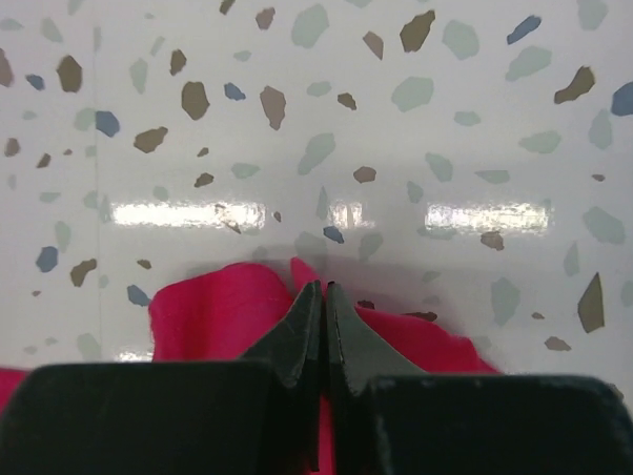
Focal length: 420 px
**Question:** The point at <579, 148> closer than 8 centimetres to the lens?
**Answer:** no

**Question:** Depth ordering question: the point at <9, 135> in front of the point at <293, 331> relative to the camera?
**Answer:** no

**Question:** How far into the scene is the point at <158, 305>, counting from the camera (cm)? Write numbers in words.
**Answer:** twenty centimetres

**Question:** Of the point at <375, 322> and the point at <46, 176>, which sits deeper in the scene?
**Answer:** the point at <46, 176>

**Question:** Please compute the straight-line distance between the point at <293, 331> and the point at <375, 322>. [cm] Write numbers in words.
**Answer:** nine centimetres

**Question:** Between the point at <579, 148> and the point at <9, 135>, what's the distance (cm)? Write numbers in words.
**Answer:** twenty-nine centimetres

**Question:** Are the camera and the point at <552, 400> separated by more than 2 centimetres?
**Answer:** yes

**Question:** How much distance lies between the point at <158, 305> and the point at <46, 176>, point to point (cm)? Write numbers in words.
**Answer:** ten centimetres

